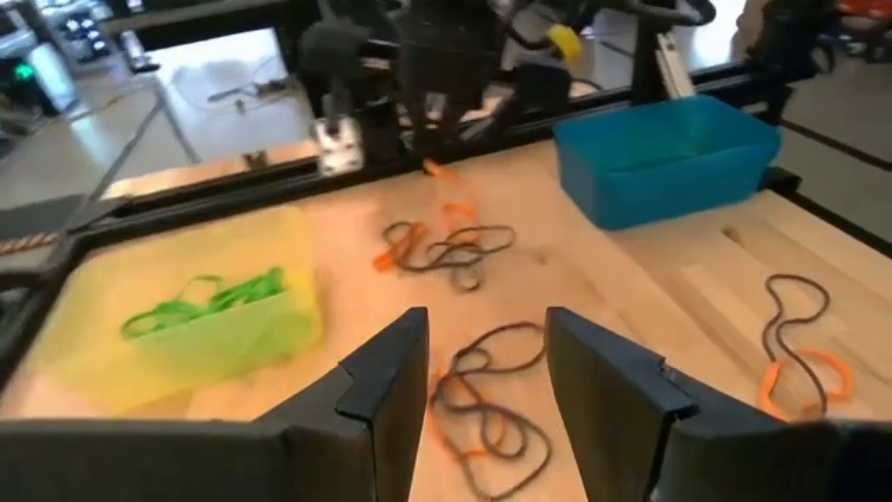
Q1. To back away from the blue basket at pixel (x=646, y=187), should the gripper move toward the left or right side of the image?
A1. Left.

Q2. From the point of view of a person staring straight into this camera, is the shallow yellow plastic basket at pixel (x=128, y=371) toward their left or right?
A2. Right.

